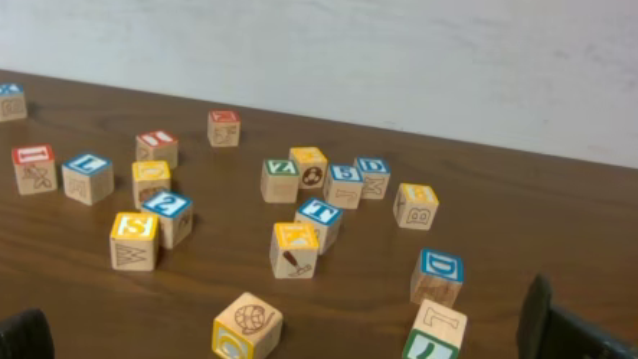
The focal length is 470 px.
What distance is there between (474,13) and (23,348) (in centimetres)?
58.1

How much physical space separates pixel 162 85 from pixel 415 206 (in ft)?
1.224

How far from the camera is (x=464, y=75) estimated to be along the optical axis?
597mm

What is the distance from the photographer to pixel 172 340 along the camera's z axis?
0.283 meters

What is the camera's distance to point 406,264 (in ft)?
1.280

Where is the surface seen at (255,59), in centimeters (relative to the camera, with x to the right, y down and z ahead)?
(-8.1, -15.1, 58.7)

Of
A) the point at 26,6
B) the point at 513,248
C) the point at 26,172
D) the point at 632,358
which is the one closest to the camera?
the point at 632,358

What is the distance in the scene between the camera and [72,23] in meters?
0.562

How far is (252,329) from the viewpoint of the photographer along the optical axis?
265 mm

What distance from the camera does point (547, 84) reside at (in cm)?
60.2

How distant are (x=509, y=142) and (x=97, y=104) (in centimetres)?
53.1

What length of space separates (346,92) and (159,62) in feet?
0.802

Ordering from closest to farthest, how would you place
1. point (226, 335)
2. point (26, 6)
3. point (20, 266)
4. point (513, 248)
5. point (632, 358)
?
1. point (632, 358)
2. point (226, 335)
3. point (20, 266)
4. point (513, 248)
5. point (26, 6)

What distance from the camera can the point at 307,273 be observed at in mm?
351

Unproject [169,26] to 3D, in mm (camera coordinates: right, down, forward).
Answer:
(-186, -189, 566)

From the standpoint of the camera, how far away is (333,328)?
0.318 meters

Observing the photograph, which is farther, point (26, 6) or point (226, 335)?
point (26, 6)

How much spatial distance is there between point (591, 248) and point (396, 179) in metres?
0.194

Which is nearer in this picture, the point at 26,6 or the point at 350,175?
the point at 350,175

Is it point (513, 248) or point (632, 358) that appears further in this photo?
point (513, 248)

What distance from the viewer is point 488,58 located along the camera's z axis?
58.7 centimetres

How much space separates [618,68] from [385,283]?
17.40 inches

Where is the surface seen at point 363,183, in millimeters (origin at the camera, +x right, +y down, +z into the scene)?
(40, 4, 437)
